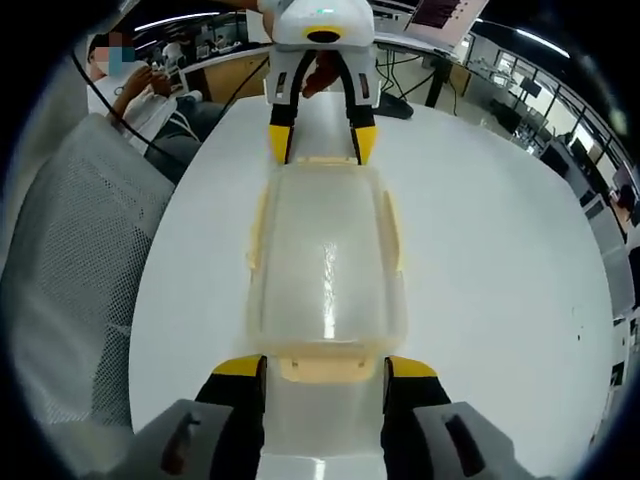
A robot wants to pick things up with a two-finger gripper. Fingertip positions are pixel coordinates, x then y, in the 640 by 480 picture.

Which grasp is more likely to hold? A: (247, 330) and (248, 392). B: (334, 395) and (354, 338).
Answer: B

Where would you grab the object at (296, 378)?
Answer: [[326, 397], [329, 336]]

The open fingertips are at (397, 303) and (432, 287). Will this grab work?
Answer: No

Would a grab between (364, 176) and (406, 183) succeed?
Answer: No

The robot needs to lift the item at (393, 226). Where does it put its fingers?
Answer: [[375, 223], [402, 224]]

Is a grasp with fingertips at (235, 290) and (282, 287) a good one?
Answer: No

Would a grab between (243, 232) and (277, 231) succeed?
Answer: Yes

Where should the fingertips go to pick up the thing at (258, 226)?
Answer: [[246, 219], [278, 217]]

